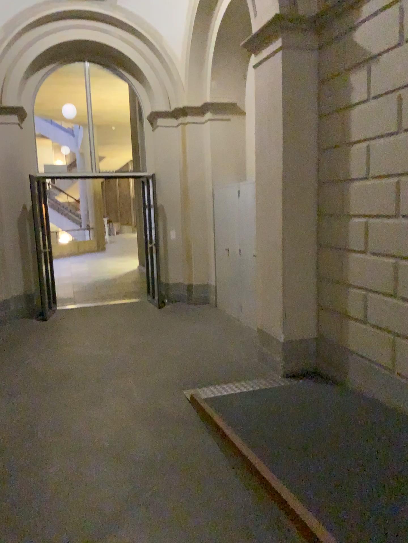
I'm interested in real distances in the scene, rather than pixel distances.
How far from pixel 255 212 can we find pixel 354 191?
0.97m

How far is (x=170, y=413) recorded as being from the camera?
3459 millimetres

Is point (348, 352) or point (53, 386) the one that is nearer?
point (348, 352)

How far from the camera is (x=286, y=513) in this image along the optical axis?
6.68 feet

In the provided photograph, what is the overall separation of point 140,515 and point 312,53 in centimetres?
372

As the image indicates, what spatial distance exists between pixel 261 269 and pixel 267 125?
1310 mm

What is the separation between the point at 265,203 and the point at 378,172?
3.65 feet

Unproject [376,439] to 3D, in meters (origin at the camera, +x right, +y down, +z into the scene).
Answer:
(1.06, 1.06, 2.75)

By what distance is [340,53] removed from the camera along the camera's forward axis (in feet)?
11.7

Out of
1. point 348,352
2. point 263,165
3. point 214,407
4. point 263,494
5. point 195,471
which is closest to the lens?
point 263,494

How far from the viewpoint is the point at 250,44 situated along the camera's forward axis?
411 cm

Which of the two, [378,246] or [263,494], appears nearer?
[263,494]

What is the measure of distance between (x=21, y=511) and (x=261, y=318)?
2.70 meters

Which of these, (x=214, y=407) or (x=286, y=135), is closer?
(x=214, y=407)

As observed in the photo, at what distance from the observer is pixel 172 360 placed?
181 inches

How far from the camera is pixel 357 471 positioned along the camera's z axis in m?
2.40

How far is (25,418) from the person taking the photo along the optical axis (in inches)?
137

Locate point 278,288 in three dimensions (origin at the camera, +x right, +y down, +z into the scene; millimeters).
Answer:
(701, 214, 4199)

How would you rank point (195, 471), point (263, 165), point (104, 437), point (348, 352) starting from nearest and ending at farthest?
point (195, 471)
point (104, 437)
point (348, 352)
point (263, 165)

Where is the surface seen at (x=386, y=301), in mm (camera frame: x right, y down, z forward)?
(1338, 260, 3287)

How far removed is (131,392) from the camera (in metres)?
3.87

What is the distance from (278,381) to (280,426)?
1.04m

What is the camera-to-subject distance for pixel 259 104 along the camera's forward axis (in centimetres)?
404
